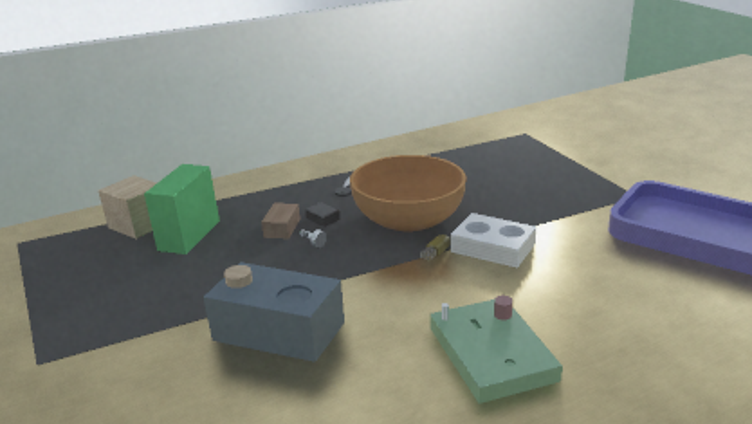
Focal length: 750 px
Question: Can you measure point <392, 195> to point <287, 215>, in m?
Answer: 0.134

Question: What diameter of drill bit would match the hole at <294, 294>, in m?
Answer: 0.031

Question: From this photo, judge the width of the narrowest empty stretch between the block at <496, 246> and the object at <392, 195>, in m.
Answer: 0.017

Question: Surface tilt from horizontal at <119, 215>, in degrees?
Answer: 89

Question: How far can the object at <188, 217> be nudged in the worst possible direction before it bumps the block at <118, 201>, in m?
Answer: 0.021

